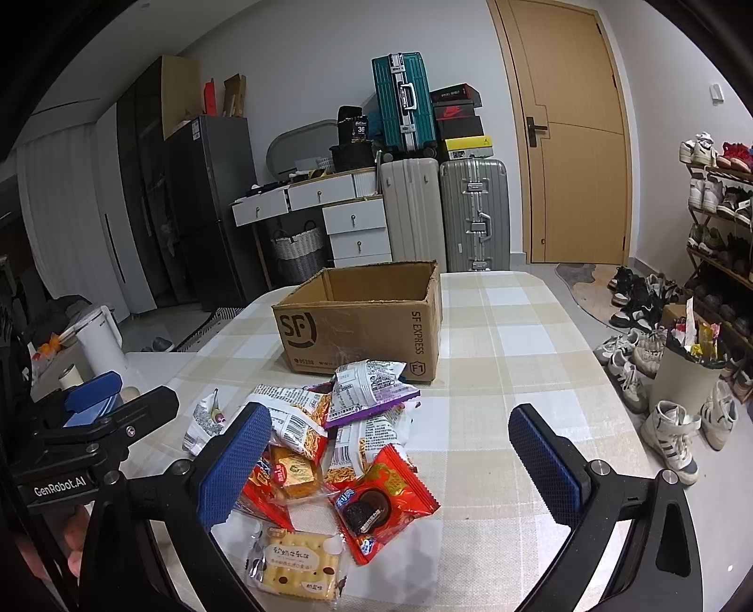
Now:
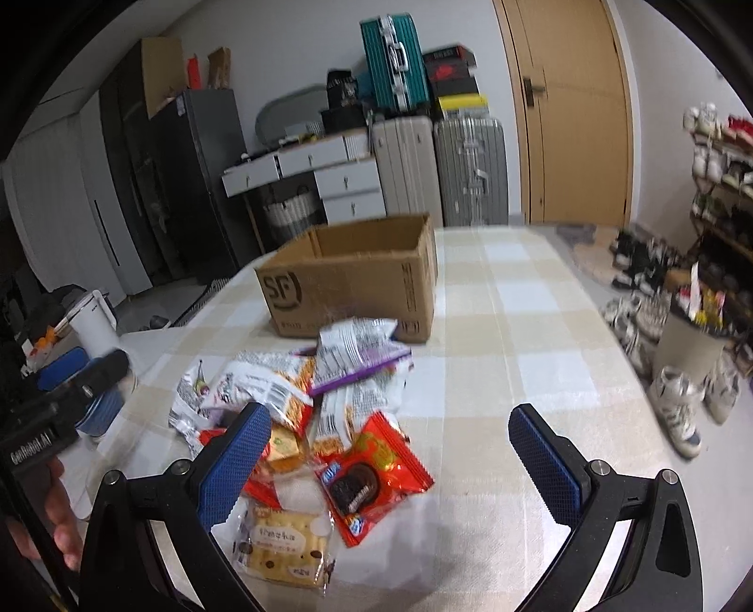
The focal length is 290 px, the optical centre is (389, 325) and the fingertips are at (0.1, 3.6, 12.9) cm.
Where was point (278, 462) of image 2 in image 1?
[294, 487]
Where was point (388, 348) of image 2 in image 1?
[399, 388]
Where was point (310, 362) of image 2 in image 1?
[326, 398]
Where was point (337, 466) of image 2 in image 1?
[350, 491]
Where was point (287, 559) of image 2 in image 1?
[300, 575]
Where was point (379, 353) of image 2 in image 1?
[391, 392]
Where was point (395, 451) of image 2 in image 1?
[405, 479]
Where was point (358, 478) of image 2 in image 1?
[370, 503]
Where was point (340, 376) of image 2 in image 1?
[354, 412]
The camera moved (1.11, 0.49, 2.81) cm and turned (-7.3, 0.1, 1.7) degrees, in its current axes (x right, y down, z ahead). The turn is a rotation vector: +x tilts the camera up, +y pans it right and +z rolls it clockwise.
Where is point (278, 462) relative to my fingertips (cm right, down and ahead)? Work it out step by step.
Match in image 1: (294, 487)
Lens distortion: significant, but it mostly cancels in the depth
With the camera's turn undone = (294, 487) rotated by (7.3, -0.1, -1.7) degrees = (303, 444)
Disparity in x = 303 - 278 = 25 px
Pixels from centre = 303 - 389 = -86 px
Depth = (focal length · move right - pixels from centre · move ahead) / disparity = (290 · 1.11 - (-86) · 2.81) / 25 = (321.9 - (-241.66)) / 25 = 563.56 / 25 = 22.5 cm
Right of the camera ≈ -10.0 cm
Down from the camera ≈ 12.1 cm
Offset = (right, down, depth) - fingertips = (-10.0, 12.1, 22.5) - (0.1, 3.6, 12.9) = (-10.1, 8.5, 9.6) cm
If I closed now, would that point be between the fingertips? no
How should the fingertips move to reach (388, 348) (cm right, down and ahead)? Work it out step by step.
Match in image 1: (399, 388)
Lens distortion: small
With the camera's turn undone = (399, 388) rotated by (7.3, -0.1, -1.7) degrees = (400, 350)
Disparity in x = 400 - 388 = 12 px
Pixels from centre = 400 - 389 = 11 px
Depth = (focal length · move right - pixels from centre · move ahead) / disparity = (290 · 1.11 - 11 · 2.81) / 12 = (321.9 - 30.91) / 12 = 290.99 / 12 = 24.2 cm
Right of the camera = (x - centre x) · depth / focal length = (388 - 389) · 24.2 / 290 = -0.1 cm
Down from the camera = (y - centre y) · depth / focal length = (348 - 325) · 24.2 / 290 = 1.9 cm
Offset = (right, down, depth) - fingertips = (-0.1, 1.9, 24.2) - (0.1, 3.6, 12.9) = (-0.2, -1.7, 11.3) cm
If I closed now, would that point be between the fingertips? no
